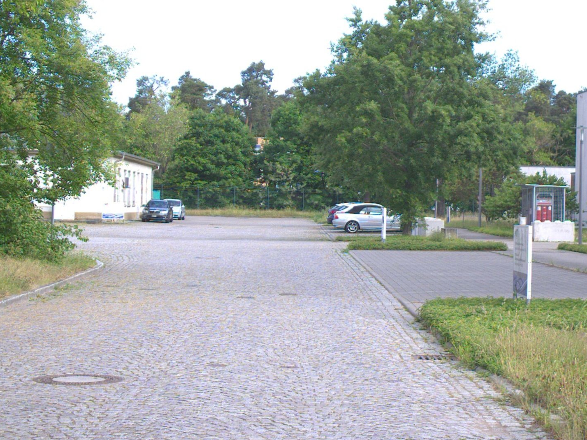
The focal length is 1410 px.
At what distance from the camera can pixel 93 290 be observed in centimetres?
2523

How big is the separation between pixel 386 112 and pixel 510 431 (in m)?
44.3

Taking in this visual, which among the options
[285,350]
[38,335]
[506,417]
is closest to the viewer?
[506,417]

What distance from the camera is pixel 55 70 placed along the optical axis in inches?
1070

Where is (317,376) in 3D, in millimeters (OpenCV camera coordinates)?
(229, 1463, 13284)

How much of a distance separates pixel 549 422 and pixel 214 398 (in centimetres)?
284

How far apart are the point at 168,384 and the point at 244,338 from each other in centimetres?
443

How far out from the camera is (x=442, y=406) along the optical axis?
1117cm

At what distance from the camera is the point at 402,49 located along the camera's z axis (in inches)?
2189

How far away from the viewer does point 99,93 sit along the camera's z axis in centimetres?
2754

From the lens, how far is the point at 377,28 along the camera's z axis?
185ft

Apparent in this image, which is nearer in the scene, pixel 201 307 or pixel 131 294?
pixel 201 307

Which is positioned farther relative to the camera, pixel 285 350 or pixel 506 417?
pixel 285 350

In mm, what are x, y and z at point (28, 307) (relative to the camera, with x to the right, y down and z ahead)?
(-3941, 1295, 20998)

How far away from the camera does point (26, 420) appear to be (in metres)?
10.1

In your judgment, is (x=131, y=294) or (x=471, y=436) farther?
(x=131, y=294)

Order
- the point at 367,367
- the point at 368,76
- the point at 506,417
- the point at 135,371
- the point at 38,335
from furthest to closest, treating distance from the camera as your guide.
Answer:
1. the point at 368,76
2. the point at 38,335
3. the point at 367,367
4. the point at 135,371
5. the point at 506,417

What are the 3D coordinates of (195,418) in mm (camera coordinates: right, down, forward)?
(-715, 1444, 10304)

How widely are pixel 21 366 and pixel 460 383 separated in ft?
13.7

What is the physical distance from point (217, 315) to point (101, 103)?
937 cm

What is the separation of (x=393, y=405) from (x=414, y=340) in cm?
619

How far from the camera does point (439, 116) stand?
176ft

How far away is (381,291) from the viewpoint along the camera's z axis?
26270 millimetres
